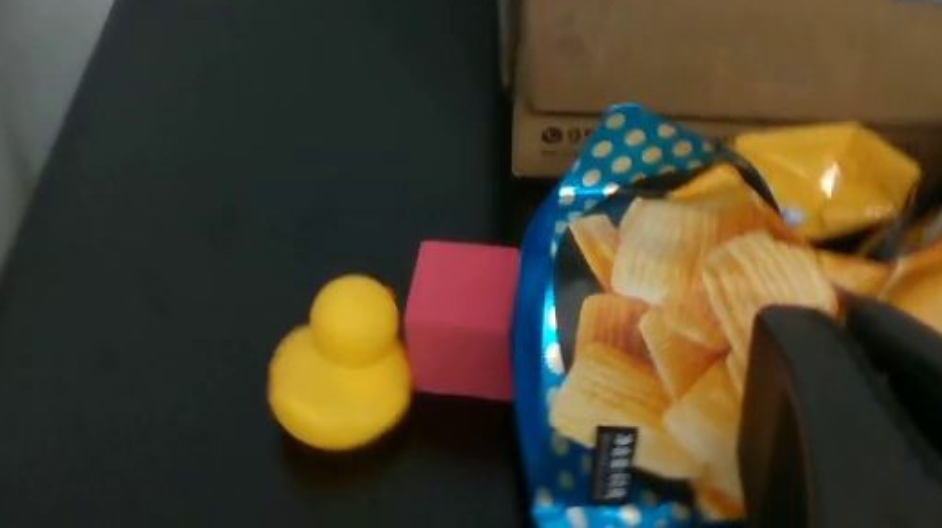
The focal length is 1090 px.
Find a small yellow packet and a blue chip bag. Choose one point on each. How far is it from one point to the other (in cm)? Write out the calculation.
Small yellow packet: at (835, 178), depth ≈ 33.7 cm
Blue chip bag: at (594, 432), depth ≈ 26.7 cm
Difference in the image plane ≈ 10.3 cm
Depth difference = 33.7 - 26.7 = 7.0 cm
Distance = sqrt(difference in the image plane^2 + depth difference^2) = sqrt(10.3^2 + 7.0^2) = 12.5 cm
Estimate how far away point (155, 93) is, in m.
0.489
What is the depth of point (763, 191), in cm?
31.1
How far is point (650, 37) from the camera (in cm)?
36.4
